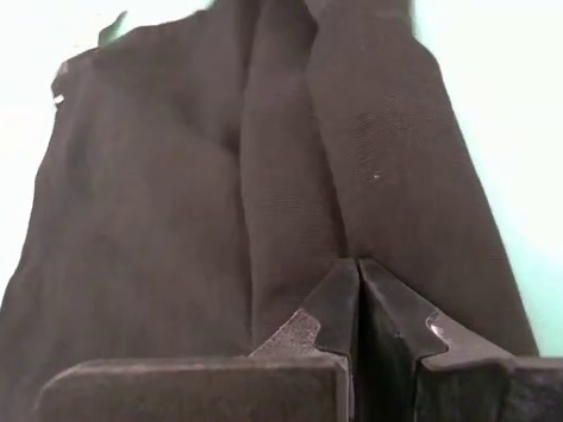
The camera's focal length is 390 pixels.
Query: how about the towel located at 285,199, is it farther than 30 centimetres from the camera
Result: no
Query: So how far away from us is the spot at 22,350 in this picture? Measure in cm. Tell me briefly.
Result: About 17.5 centimetres.
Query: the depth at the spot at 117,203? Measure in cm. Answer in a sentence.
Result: I'd estimate 18.7 centimetres.
